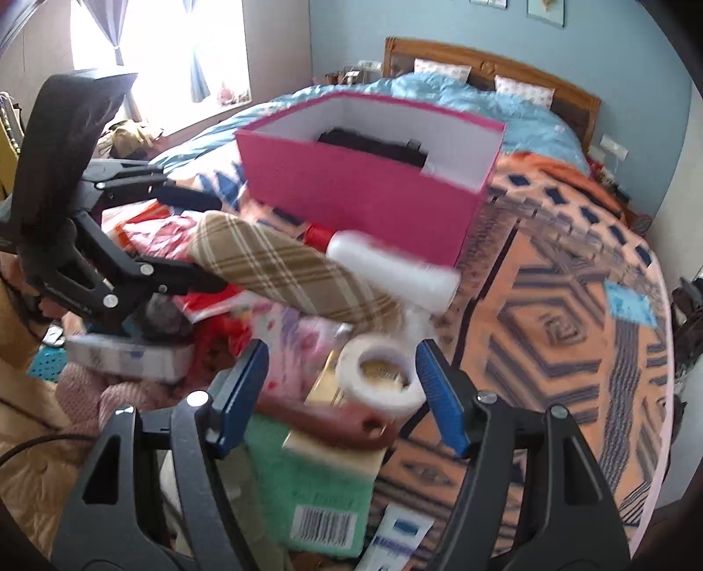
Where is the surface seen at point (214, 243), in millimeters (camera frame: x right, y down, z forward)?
(-65, -17, 128)

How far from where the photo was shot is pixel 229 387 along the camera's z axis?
79 millimetres

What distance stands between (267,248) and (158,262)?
2.21 inches

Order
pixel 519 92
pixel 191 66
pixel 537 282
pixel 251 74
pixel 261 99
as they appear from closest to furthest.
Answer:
pixel 537 282 → pixel 519 92 → pixel 191 66 → pixel 251 74 → pixel 261 99

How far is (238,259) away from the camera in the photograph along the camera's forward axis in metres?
0.131

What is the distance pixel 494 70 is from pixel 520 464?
7.096 ft

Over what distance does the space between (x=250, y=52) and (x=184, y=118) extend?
0.835 meters

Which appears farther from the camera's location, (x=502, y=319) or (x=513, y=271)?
(x=513, y=271)

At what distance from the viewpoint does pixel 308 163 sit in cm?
24.7

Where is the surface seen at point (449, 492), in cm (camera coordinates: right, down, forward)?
(7.5, 15.1, 13.1)

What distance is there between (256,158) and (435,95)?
1.441 m

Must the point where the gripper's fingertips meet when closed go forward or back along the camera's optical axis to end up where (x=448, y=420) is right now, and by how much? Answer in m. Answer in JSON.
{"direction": "back", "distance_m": 0.058}

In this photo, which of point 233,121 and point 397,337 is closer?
point 397,337

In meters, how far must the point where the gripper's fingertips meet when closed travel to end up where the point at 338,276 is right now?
0.040

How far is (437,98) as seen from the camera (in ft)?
3.954

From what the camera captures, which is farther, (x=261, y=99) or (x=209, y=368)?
(x=261, y=99)

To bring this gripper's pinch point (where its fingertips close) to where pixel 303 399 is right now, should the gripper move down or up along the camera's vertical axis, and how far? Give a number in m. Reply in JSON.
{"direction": "down", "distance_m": 0.043}

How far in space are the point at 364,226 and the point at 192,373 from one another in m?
0.201

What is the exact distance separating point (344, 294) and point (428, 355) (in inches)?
2.46

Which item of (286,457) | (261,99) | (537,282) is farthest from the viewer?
(261,99)

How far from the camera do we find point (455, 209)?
0.620 feet

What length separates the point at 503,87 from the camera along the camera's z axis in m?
1.224

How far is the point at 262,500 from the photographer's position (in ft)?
0.384

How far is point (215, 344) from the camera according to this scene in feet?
0.582

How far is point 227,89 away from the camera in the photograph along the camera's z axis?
6.398ft

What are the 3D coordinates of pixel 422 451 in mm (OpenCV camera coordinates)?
(58, 124, 155)

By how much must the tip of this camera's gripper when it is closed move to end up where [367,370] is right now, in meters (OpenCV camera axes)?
(0.015, 0.021, 0.028)
